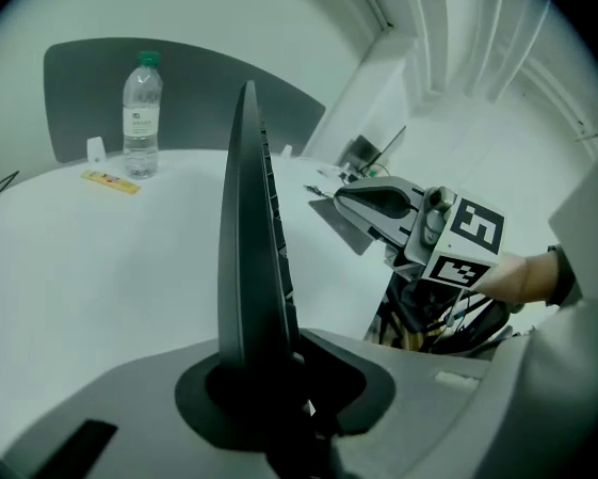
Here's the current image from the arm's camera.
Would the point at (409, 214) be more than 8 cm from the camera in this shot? Yes.
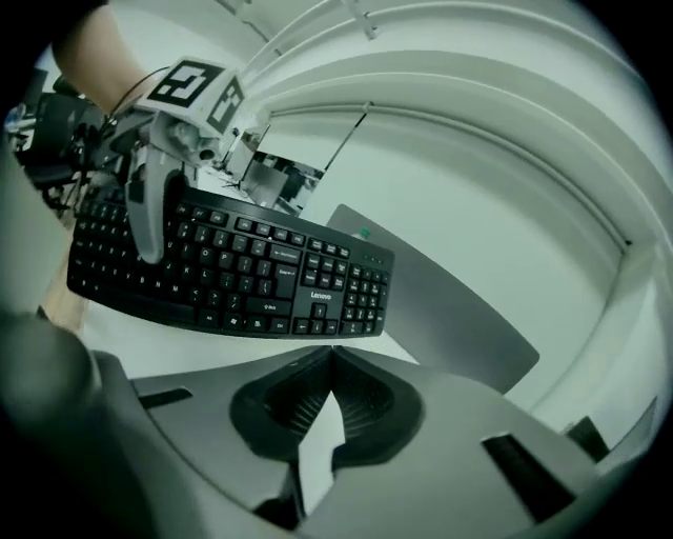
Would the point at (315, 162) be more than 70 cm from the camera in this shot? Yes.
